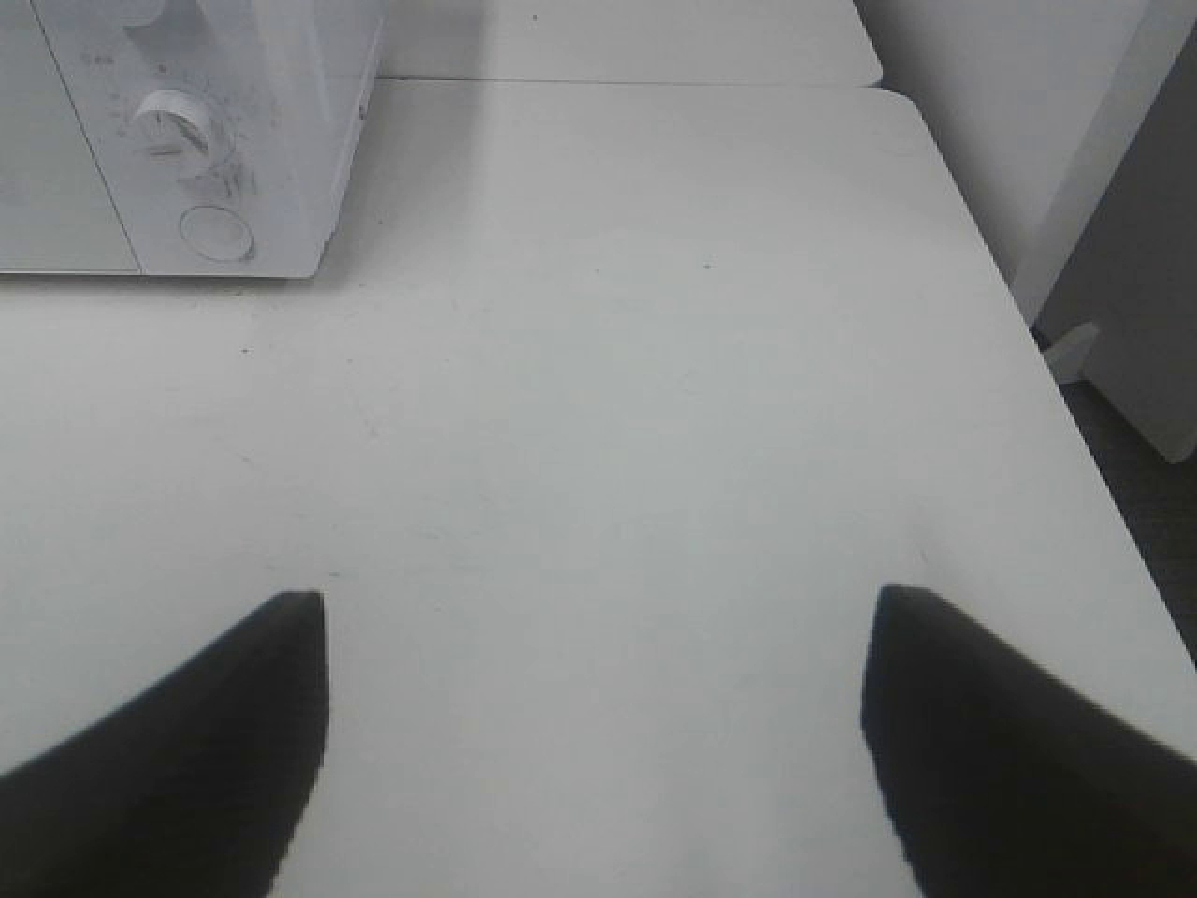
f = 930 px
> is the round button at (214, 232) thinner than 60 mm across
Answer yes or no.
yes
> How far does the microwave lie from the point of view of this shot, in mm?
426 mm
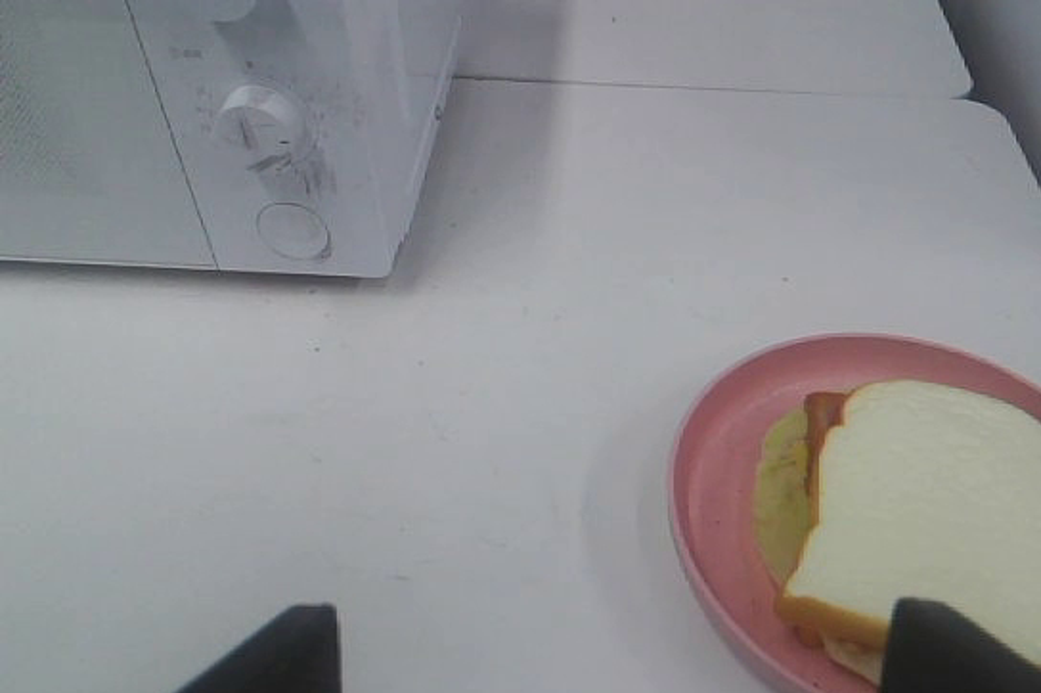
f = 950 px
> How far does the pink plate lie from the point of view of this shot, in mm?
457 mm
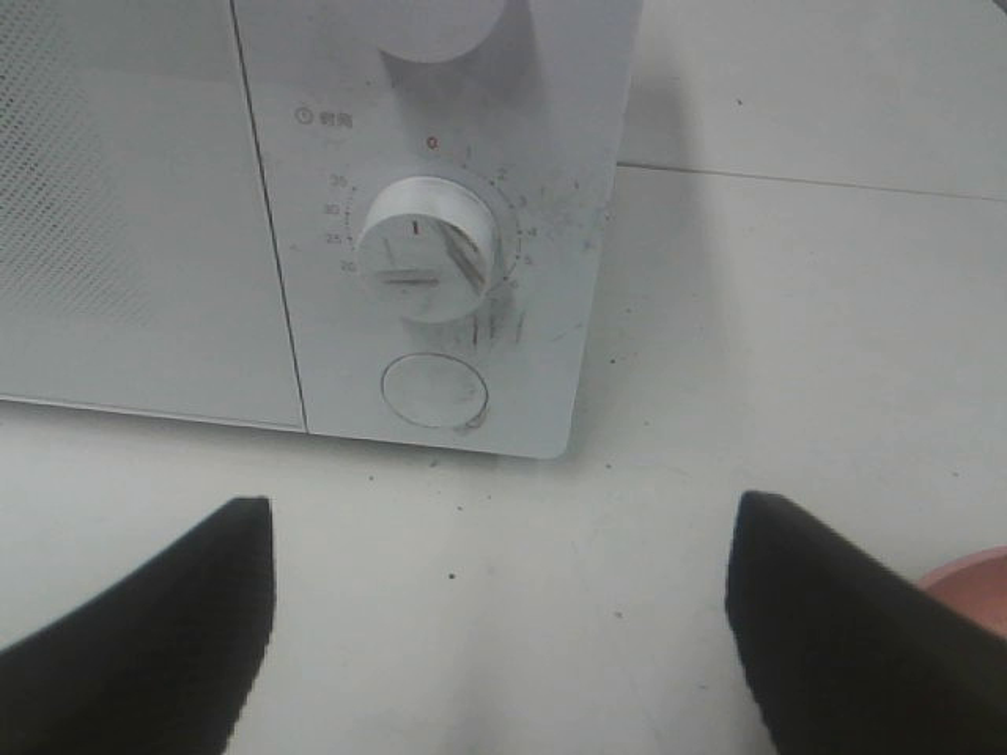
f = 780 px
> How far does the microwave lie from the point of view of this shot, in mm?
220 mm
